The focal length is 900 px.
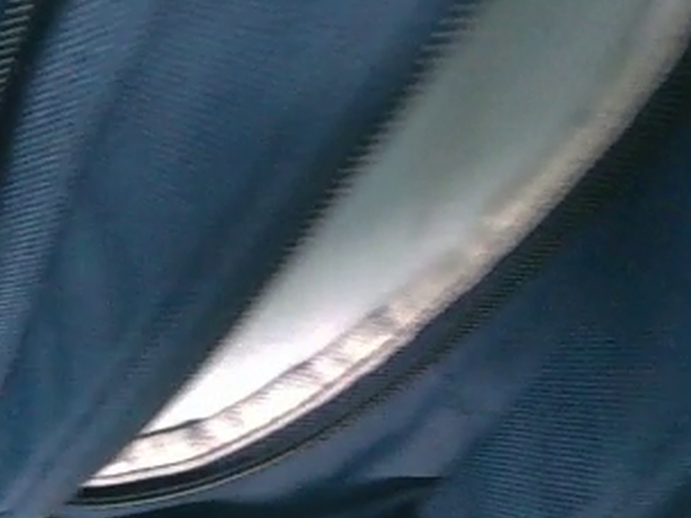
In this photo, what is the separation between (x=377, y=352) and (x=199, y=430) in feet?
0.147

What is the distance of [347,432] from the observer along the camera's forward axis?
178mm

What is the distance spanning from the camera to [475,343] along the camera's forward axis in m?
0.166

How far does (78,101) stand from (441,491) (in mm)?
98

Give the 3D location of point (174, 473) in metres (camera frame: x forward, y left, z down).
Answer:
(0.193, 0.038, 0.047)

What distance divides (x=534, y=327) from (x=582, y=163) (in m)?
0.030

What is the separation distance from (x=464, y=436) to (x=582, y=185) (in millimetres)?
51

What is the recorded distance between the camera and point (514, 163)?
157 mm

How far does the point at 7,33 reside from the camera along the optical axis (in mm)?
113

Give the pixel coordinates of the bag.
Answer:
(288,60)

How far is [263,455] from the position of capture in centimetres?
18.6

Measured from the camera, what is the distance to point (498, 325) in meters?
0.164

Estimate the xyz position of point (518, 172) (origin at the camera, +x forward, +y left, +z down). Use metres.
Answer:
(0.158, -0.030, -0.015)

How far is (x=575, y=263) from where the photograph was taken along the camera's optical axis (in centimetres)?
15.9

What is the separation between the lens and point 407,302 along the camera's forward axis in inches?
6.57
